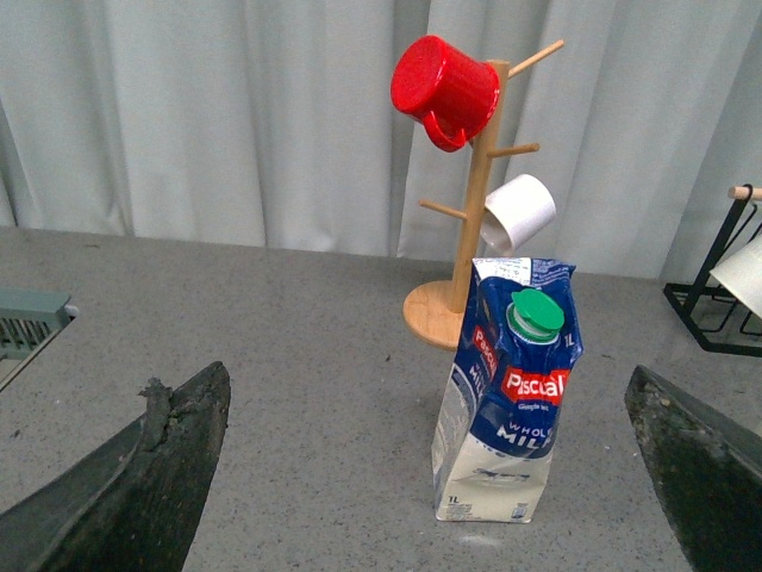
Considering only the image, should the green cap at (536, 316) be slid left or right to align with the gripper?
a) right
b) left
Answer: b) left
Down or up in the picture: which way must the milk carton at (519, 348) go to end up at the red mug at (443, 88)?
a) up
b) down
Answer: a) up
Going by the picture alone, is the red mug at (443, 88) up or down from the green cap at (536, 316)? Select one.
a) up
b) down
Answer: a) up
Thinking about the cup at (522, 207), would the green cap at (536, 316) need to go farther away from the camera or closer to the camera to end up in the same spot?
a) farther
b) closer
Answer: a) farther
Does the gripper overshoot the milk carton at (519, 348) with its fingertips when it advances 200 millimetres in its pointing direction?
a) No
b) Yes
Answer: b) Yes
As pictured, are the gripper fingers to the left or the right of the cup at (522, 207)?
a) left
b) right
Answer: a) left
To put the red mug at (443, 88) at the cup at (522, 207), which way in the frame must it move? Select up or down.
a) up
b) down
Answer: b) down
